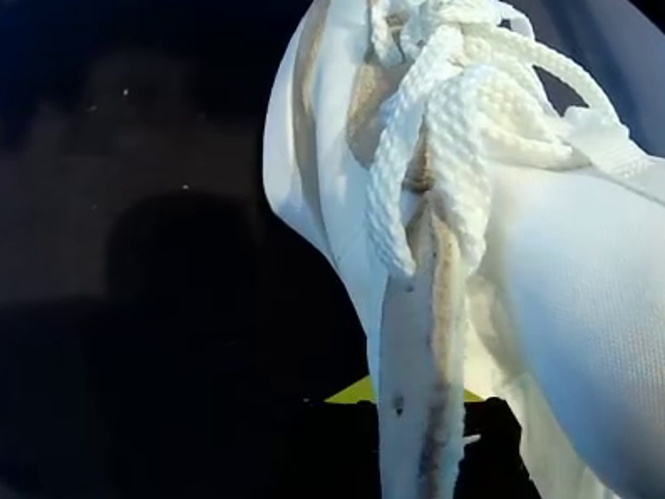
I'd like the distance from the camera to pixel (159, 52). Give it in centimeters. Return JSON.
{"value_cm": 14.4}
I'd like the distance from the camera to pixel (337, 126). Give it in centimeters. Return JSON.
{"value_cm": 10.5}
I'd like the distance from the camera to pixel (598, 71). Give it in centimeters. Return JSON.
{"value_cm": 22.9}
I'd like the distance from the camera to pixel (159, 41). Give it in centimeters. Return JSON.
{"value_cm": 14.4}
